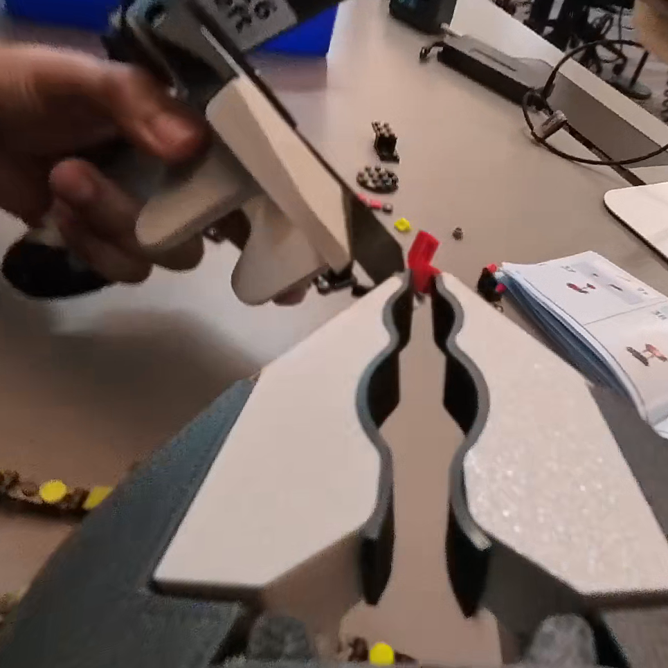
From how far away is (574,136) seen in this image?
1.797 feet

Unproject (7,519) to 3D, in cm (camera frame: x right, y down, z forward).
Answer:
(-11.2, 6.5, 22.2)

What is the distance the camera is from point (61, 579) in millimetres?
71

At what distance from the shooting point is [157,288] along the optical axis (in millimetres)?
311

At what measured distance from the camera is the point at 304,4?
24.5 cm

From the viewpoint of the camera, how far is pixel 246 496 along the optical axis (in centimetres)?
7.8

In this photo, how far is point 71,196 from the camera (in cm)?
20.9

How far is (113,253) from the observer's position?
0.742 feet

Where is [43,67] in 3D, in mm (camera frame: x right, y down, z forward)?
(-98, -93, 212)

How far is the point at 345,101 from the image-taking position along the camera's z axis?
505 mm

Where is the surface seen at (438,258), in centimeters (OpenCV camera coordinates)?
(7.3, -5.1, 36.5)

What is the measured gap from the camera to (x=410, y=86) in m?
0.553
